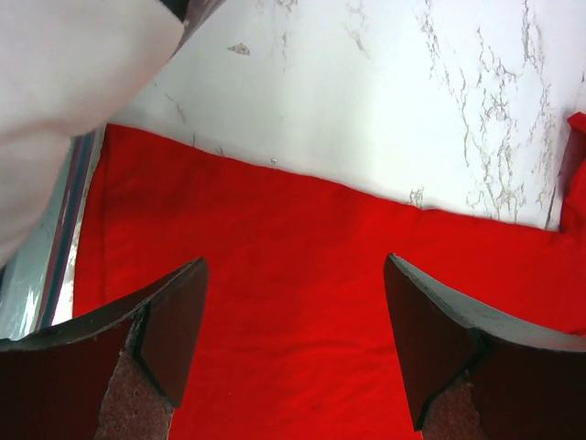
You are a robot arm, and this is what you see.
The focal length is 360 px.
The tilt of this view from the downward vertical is 24 deg.
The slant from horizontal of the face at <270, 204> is 0 deg.
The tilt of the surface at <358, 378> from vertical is 89 deg.
